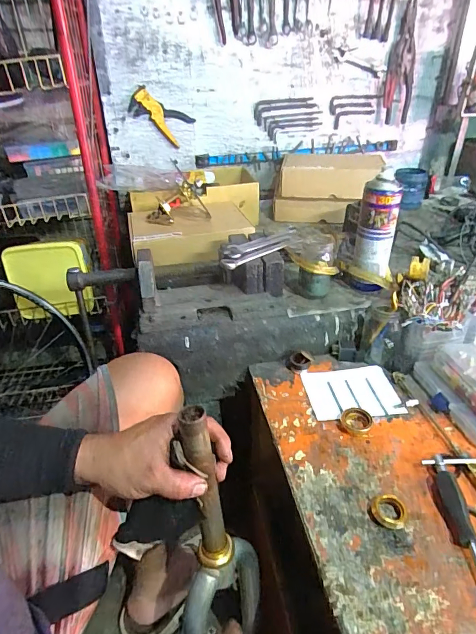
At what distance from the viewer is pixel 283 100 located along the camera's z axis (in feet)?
3.784

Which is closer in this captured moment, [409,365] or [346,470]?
[346,470]

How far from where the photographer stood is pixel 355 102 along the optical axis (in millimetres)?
1198

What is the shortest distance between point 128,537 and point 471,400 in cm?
49.5

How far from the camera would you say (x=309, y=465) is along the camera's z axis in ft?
1.762

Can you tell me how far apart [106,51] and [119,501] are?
1051mm

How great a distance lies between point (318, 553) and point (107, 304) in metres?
0.807

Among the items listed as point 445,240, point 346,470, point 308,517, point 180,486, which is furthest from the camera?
point 445,240

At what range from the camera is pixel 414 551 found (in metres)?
0.441

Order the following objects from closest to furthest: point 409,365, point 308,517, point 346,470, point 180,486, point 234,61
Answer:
point 180,486 → point 308,517 → point 346,470 → point 409,365 → point 234,61

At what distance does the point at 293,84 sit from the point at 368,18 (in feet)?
0.805

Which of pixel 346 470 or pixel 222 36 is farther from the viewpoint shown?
pixel 222 36

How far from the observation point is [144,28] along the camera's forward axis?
3.254 feet

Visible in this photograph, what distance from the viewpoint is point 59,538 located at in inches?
17.26

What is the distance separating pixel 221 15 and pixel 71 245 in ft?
2.219

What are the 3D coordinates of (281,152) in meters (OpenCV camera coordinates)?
(0.132, -0.495, 1.215)

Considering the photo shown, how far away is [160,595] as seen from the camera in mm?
725

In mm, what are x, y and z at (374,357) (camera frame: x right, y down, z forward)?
(240, 71, 712)

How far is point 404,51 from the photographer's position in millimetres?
1117

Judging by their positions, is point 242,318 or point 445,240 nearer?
point 242,318

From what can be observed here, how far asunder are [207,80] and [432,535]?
1132 millimetres

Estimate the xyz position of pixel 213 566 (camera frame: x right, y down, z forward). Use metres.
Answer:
(-0.029, 0.298, 0.483)

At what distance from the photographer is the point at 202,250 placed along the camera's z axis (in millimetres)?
861
